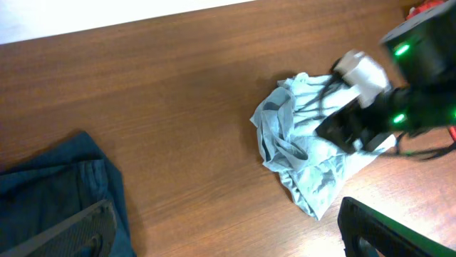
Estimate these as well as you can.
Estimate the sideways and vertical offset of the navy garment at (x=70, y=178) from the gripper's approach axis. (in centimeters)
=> 26.9 cm to the left / 17.4 cm down
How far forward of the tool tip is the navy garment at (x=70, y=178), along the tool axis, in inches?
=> 9.5 in
